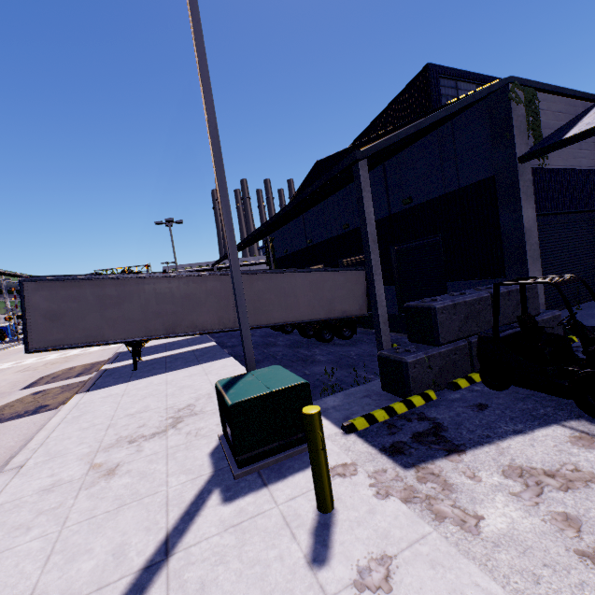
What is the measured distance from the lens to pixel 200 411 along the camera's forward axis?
702cm

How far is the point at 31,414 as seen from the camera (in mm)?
9565

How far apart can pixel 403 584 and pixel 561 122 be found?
47.5 ft

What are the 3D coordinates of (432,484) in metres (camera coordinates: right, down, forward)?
(1.74, 2.40, 3.83)

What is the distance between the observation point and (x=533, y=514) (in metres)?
3.19

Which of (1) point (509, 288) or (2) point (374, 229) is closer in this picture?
(2) point (374, 229)

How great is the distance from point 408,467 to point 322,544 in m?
1.76

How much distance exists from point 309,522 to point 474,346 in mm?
5755

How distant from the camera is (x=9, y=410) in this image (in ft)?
33.9

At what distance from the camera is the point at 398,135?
24.2 ft

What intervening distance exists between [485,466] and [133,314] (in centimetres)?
1259

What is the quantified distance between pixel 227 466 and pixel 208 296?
975 centimetres

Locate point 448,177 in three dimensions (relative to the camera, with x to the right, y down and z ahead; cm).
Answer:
(585, -462, 1156)

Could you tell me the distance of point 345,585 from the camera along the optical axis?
261 centimetres

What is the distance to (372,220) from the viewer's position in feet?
23.7

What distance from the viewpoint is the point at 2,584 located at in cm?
314

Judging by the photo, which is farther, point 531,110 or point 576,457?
point 531,110

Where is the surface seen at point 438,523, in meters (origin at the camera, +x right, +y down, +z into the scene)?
(1.53, 2.46, 3.25)

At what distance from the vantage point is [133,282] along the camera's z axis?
1235 cm

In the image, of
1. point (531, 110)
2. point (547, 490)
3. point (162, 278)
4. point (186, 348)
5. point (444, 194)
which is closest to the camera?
point (547, 490)

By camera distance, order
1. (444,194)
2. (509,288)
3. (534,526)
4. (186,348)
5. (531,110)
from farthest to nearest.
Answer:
(186,348)
(444,194)
(531,110)
(509,288)
(534,526)

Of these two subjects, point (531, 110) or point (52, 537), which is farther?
point (531, 110)

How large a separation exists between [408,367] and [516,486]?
2.86m
